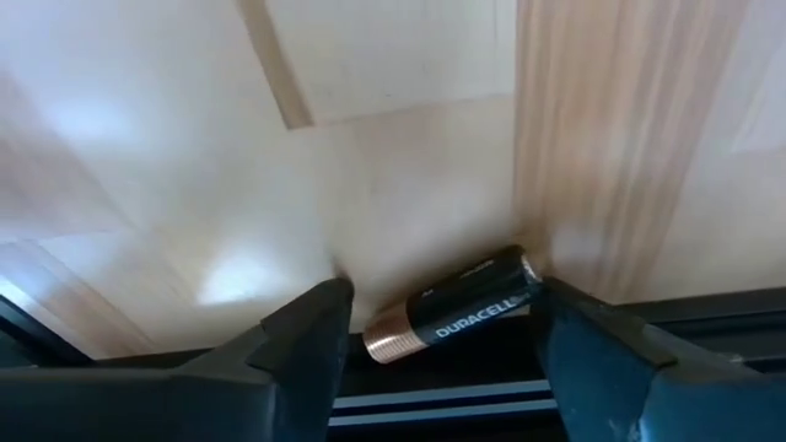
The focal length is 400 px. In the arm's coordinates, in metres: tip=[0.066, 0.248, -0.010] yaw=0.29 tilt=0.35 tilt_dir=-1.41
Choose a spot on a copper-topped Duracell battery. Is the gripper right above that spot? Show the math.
Copper-topped Duracell battery: at (493, 287)
Where the gripper would land: (437, 290)
Offset right in the image ≈ 0.013 m
Offset up in the image ≈ 0.011 m
Image right, in the arm's axes = (cos(yaw), sin(yaw)) = (cos(0.29), sin(0.29)) = (0.958, 0.286)
Image up, in the arm's axes = (-sin(yaw), cos(yaw)) = (-0.286, 0.958)
Move = offset right × image right + offset up × image up = 0.013 × (0.958, 0.286) + 0.011 × (-0.286, 0.958) = (0.009, 0.014) m
Goal = tip + move = (0.066, 0.248) + (0.009, 0.014) = (0.075, 0.262) m
Distance to move = √(0.009² + 0.014²) = 0.017 m
Lined up (within 0.02 m)? 0.017 < 0.02, so yes
